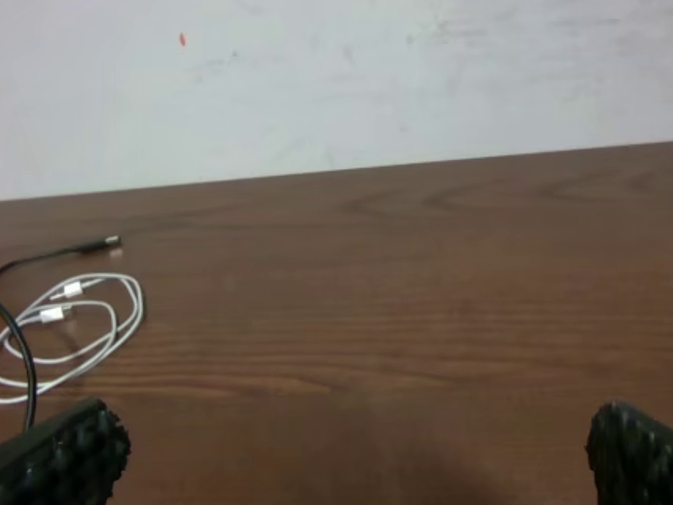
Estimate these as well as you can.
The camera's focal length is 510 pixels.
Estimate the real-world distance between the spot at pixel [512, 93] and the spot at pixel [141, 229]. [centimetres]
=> 43.0
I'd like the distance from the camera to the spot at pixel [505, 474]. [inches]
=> 10.1
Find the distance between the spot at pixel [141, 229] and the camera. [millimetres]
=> 547
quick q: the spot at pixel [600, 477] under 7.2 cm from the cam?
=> nope
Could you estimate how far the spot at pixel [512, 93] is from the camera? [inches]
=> 22.0
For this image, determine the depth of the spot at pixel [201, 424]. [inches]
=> 12.3
